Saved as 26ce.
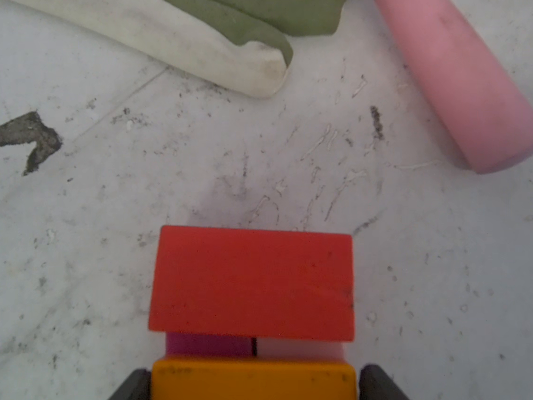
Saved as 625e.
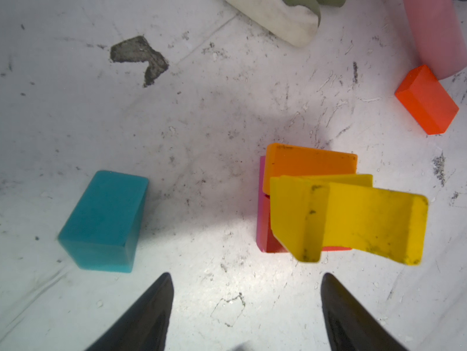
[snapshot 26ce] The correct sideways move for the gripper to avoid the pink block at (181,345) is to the right.
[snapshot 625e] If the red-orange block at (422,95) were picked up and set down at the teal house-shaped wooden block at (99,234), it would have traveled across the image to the left.
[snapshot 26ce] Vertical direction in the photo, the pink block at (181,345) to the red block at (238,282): up.
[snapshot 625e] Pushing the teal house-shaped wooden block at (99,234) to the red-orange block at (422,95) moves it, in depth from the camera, farther
